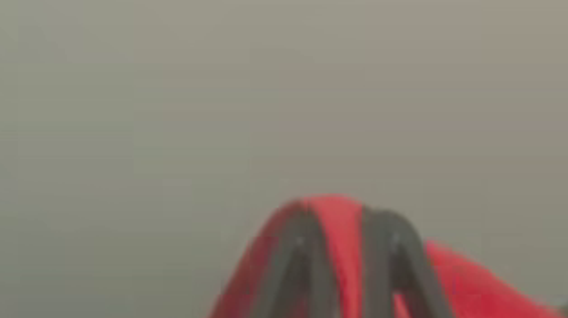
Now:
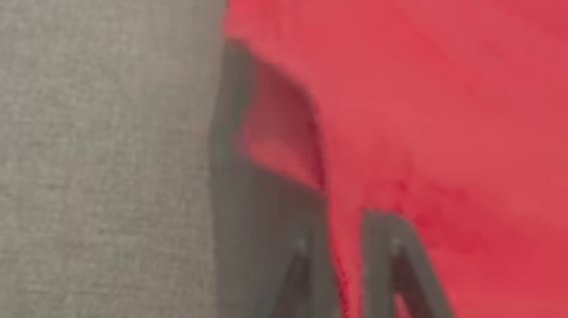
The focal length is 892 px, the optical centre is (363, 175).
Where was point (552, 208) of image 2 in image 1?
out of view
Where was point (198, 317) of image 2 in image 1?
out of view
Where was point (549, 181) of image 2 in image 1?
out of view
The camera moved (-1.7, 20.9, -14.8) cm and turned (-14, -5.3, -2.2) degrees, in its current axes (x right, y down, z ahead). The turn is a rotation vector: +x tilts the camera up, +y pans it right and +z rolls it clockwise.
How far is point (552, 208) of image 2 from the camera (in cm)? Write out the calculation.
Match in image 1: out of view, so can't triangulate
Estimated depth ≈ 21.7 cm
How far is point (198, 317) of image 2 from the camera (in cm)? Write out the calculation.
Match in image 1: out of view, so can't triangulate
Estimated depth ≈ 20.1 cm
